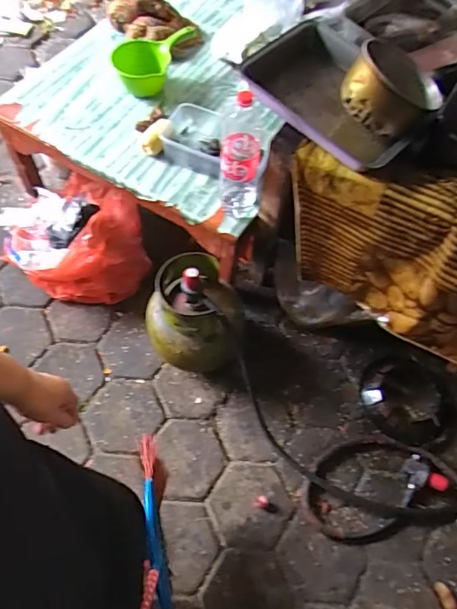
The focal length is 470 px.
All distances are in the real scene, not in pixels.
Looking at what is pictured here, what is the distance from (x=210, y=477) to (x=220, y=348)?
0.325 meters

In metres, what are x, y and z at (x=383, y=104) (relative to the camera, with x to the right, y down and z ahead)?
(0.277, -0.356, 0.842)

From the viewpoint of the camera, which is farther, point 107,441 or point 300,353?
point 300,353

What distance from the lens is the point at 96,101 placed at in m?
1.300

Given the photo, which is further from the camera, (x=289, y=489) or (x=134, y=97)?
(x=134, y=97)

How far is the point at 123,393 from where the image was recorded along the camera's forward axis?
1277 millimetres

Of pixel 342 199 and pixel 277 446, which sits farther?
pixel 277 446

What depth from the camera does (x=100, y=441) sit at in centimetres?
120.6

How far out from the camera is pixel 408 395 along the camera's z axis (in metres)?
1.295

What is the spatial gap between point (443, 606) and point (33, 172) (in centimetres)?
158.2

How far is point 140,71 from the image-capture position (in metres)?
1.264

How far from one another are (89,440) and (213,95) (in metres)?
0.988

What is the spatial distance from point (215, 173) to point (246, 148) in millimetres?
161

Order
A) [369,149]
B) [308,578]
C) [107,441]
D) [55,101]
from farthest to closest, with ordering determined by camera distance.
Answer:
1. [55,101]
2. [107,441]
3. [308,578]
4. [369,149]

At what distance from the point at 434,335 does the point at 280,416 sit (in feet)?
1.456

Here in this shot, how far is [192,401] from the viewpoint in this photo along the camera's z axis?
1275 mm

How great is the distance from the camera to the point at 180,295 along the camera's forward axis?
3.846ft

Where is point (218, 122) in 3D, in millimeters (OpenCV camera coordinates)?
(-27, -489, 1268)

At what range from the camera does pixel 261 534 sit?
1125mm

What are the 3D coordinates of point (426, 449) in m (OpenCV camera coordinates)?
(0.505, 0.369, 1.205)

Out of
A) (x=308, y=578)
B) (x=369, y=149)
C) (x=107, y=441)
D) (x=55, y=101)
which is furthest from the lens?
(x=55, y=101)

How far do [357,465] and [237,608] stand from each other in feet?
1.431

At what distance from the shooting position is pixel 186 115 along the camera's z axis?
49.53 inches
